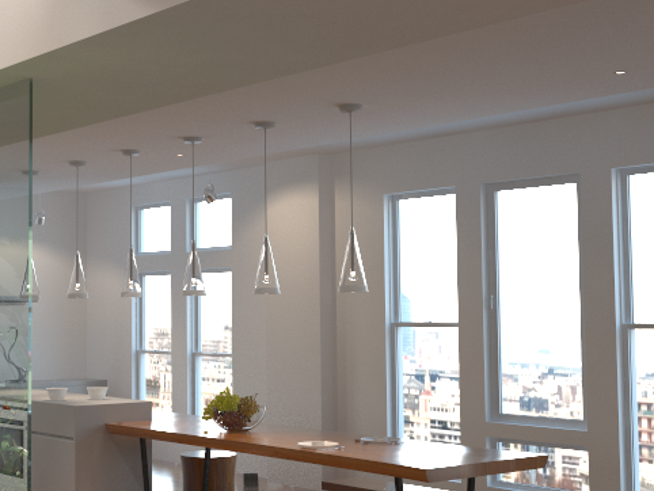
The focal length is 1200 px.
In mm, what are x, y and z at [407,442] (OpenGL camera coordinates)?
(442, -1095, -6769)

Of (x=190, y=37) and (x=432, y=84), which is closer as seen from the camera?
(x=190, y=37)

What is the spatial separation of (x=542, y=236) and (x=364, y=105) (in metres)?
2.41

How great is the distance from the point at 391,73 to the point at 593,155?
2789 millimetres

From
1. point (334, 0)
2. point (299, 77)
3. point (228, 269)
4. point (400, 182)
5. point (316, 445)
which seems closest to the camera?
point (334, 0)

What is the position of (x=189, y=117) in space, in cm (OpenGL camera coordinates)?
(-77, 72, -669)

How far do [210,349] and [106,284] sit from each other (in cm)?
181

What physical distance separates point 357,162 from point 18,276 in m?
5.67

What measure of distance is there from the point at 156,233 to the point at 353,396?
3.26 meters

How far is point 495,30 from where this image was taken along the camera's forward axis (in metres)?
4.75

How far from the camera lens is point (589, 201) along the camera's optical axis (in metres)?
7.97

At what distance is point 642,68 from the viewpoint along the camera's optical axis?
5587 mm

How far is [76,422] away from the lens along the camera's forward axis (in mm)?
7727

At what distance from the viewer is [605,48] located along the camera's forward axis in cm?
513

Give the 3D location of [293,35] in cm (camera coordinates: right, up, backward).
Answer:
(-10, 63, -361)

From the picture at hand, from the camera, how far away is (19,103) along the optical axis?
419cm

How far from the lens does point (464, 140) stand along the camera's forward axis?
28.8 ft

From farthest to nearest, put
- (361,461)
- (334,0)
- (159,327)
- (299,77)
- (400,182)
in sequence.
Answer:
(159,327), (400,182), (361,461), (299,77), (334,0)

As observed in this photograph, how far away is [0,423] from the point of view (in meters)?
4.23

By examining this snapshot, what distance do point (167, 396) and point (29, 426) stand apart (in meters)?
7.66

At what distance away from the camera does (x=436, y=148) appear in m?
8.99

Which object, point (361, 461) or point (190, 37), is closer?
point (190, 37)

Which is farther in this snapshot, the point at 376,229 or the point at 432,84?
the point at 376,229
